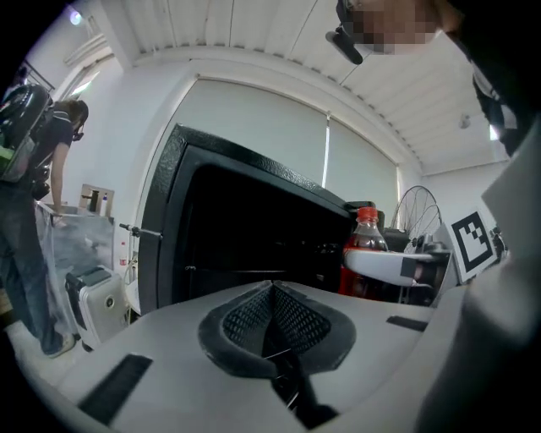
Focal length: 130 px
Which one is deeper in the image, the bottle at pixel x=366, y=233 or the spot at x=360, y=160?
spot at x=360, y=160

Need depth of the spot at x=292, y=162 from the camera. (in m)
1.25

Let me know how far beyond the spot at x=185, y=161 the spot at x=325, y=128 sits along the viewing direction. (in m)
1.29

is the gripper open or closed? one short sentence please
the gripper's two black fingertips look closed, meeting at the far end.

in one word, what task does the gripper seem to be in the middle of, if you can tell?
unclear

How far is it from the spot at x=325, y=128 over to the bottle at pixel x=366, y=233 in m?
1.79

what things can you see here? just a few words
red-capped bottle, black open box-like thing, suitcase, black and white marker, people, gripper

